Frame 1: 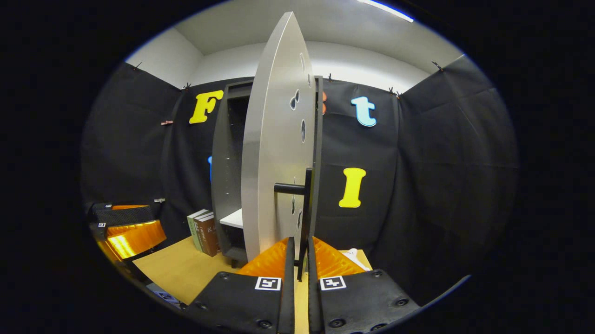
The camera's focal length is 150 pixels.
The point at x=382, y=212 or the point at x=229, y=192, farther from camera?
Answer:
The point at x=382, y=212.
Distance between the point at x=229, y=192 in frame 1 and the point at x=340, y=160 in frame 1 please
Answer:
69.0 cm.
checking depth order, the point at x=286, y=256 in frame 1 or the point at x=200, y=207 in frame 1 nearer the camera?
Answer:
The point at x=286, y=256 in frame 1.
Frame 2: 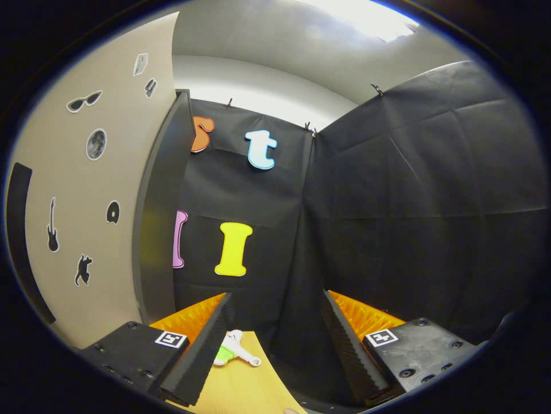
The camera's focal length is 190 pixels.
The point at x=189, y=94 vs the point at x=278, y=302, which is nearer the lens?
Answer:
The point at x=189, y=94.
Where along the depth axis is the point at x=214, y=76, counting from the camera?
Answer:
105.7 cm.
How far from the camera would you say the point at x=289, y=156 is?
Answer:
101.1 cm.
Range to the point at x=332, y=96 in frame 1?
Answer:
87.7 cm.
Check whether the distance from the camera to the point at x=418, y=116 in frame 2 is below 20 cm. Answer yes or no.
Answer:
No.
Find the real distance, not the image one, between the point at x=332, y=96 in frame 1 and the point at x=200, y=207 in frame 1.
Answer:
124.8 cm.
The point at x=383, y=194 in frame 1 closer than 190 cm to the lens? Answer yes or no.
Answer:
Yes.
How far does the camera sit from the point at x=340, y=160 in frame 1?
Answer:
92.0 cm.
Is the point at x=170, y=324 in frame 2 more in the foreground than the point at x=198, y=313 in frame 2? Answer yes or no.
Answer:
Yes.
